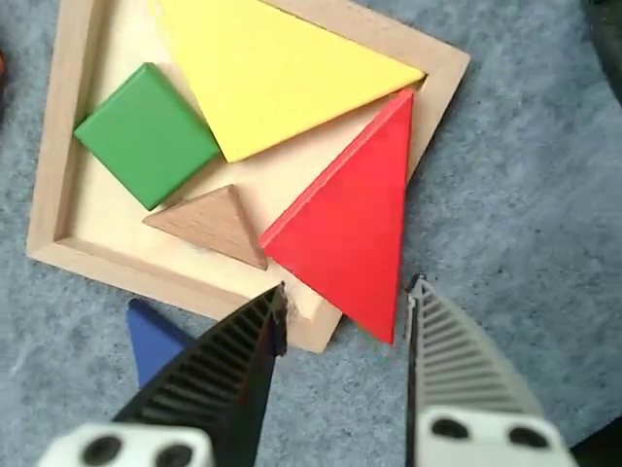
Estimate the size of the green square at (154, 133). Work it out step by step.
Real span ≈ 3.6 cm
Endpoints: (112, 173), (187, 103)
Span in the image = sqrt((187 - 112)^2 + (173 - 103)^2) = 103 px
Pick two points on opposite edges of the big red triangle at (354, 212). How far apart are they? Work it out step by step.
Real span ≈ 3.9 cm
Endpoints: (287, 208), (403, 216)
Span in the image = sqrt((403 - 287)^2 + (216 - 208)^2) = 116 px
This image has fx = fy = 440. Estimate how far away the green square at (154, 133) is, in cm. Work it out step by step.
Distance from the camera = focal length * real span / span in the image = 440 * 3.6 / 103 = 15.4 cm
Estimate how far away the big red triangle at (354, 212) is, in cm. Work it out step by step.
Distance from the camera = focal length * real span / span in the image = 440 * 3.9 / 116 = 14.8 cm
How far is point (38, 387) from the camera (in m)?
0.202
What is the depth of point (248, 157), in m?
0.149
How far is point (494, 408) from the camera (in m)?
0.078
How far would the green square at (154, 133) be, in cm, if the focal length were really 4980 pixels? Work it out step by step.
Distance from the camera = focal length * real span / span in the image = 4980 * 3.6 / 103 = 174.1 cm
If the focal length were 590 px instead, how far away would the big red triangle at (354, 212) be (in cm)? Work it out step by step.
Distance from the camera = focal length * real span / span in the image = 590 * 3.9 / 116 = 19.8 cm
